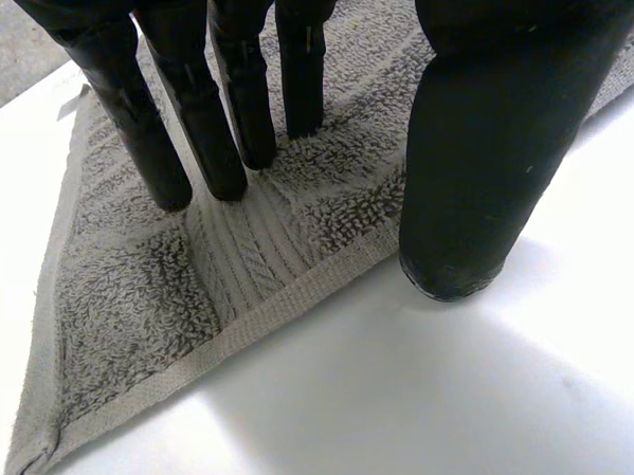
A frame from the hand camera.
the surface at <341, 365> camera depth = 18 cm
